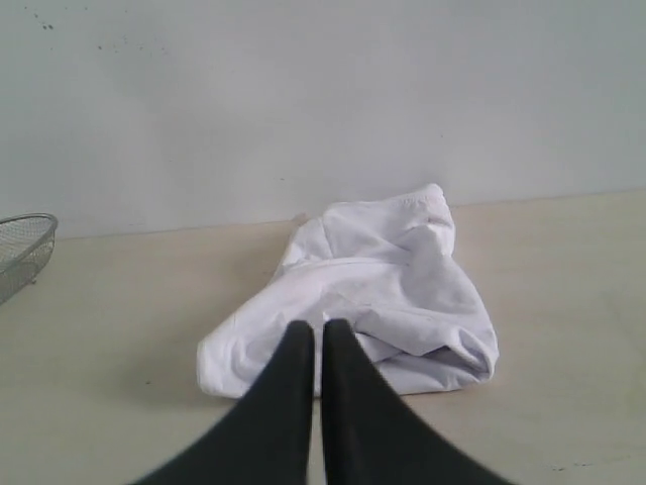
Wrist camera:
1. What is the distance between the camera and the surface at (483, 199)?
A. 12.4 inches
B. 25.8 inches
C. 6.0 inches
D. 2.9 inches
B. 25.8 inches
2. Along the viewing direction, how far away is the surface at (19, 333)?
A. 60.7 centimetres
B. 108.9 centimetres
A. 60.7 centimetres
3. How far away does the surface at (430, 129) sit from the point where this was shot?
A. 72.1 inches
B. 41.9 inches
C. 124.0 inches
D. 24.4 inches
D. 24.4 inches
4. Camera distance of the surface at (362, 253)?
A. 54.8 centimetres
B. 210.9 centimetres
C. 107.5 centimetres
A. 54.8 centimetres
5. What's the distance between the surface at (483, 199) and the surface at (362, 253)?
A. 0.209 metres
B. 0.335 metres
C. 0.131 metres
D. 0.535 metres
A. 0.209 metres
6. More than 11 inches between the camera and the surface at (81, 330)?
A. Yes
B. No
A. Yes
